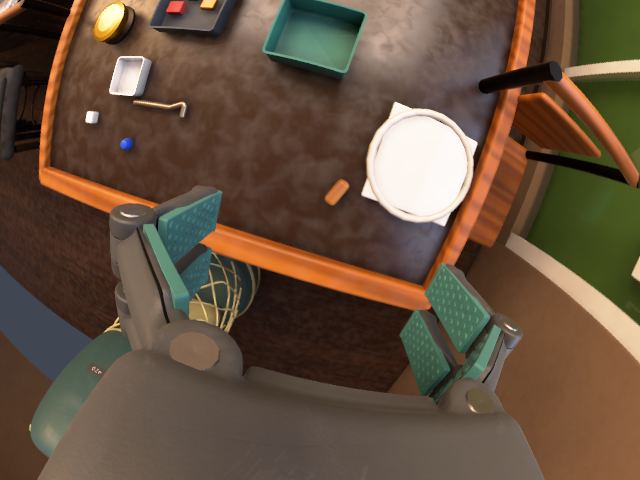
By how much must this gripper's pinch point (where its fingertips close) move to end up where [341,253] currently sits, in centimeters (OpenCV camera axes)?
(4.6, 1.3, 43.7)

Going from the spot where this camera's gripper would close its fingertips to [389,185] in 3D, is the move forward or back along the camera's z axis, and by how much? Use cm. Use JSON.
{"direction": "forward", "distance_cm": 36.6}

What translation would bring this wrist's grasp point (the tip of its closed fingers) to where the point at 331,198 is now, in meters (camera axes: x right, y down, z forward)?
(0.021, -0.096, 0.369)

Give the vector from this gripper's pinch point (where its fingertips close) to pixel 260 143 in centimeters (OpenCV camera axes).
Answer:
(-11.8, -20.7, 35.5)

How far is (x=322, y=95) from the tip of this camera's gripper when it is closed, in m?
0.43

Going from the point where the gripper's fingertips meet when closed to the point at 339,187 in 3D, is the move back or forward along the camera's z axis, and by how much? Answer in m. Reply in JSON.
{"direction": "forward", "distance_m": 0.361}

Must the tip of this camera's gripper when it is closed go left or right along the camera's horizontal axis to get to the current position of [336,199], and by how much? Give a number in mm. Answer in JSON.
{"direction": "right", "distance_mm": 31}

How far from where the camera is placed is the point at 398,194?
500 millimetres

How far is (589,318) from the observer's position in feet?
1.77

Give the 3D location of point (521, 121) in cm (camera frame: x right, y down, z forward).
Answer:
(50.7, -29.8, 47.3)

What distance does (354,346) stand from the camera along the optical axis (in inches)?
63.68

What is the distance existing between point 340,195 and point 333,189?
1.8cm

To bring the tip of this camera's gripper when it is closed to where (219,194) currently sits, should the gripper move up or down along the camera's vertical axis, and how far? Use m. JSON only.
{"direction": "up", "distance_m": 0.037}

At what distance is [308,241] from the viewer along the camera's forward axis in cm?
55.6

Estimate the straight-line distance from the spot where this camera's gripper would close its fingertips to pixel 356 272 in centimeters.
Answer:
42.8

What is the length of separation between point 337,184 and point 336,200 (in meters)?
0.03

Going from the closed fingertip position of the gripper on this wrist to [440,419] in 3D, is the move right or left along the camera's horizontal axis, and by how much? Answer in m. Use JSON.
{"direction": "right", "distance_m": 0.020}

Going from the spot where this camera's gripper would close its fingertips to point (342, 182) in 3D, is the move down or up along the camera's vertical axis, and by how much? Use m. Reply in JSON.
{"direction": "up", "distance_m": 0.125}

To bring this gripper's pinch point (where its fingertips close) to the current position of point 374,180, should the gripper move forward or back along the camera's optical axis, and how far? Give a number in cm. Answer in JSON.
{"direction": "forward", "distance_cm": 35.8}

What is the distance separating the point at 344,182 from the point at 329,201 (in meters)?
0.05
